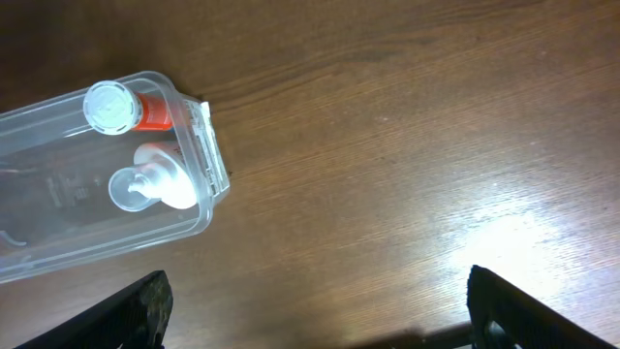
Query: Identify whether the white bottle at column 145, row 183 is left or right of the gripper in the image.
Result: left
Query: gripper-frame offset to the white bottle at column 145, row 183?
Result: 4 inches to the left, 1 inch down and 5 inches forward
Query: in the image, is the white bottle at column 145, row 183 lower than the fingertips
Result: no
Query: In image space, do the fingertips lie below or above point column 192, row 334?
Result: above
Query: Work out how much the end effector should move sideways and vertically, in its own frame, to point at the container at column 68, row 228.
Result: 11 inches to the left; 6 inches down
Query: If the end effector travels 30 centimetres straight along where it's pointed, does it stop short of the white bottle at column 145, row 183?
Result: no
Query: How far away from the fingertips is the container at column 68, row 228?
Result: about 16 inches
